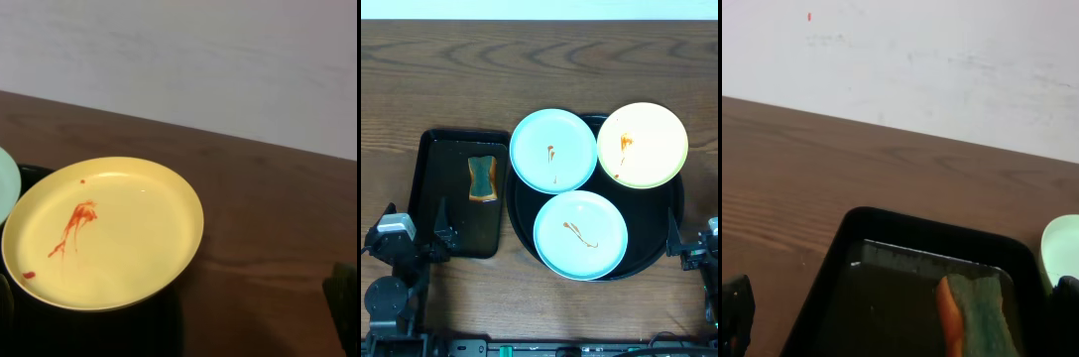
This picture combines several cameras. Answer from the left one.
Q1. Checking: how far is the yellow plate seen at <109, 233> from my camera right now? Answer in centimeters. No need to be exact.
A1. Close to 31 centimetres.

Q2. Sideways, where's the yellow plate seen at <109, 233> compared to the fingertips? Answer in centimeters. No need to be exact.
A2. That's 5 centimetres to the left.

